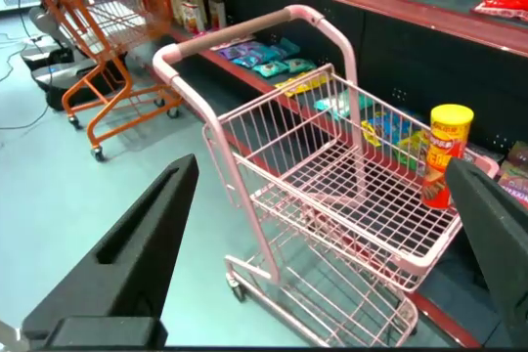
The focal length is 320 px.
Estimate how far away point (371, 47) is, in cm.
113.8
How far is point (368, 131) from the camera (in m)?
0.964
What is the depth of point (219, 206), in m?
1.465
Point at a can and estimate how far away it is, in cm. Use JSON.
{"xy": [451, 115], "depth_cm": 54.9}
